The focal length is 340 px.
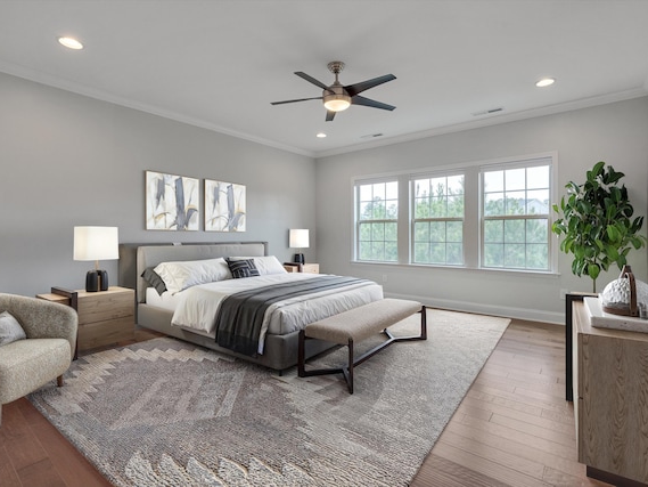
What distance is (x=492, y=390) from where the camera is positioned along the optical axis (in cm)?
268

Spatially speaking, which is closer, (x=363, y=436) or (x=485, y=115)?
(x=363, y=436)

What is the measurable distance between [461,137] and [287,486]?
5.20 metres

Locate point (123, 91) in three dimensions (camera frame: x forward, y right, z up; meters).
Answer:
(4.03, -2.36, 1.78)

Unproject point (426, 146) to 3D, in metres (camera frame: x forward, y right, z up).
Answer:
(5.69, 1.71, 1.61)

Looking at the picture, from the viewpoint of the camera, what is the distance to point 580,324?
1.85 metres

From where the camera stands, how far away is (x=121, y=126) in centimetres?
425

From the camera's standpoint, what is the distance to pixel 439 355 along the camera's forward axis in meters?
3.38

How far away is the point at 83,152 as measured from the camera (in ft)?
12.9

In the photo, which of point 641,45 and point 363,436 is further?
point 641,45

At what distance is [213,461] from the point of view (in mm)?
1815

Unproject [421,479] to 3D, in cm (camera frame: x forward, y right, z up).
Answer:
(169, 49, -117)

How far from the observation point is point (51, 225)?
12.2ft

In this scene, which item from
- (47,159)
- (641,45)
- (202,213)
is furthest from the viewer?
(202,213)

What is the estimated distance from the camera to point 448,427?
2157 millimetres

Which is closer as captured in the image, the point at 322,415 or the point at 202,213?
the point at 322,415

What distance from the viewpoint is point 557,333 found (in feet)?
13.7

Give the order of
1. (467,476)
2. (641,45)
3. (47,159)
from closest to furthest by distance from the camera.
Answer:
(467,476), (641,45), (47,159)

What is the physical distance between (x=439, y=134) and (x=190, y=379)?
16.2ft

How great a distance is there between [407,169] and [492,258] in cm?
201

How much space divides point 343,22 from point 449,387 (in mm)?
2995

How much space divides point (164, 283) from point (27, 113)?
7.27 ft

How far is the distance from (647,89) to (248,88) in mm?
4562
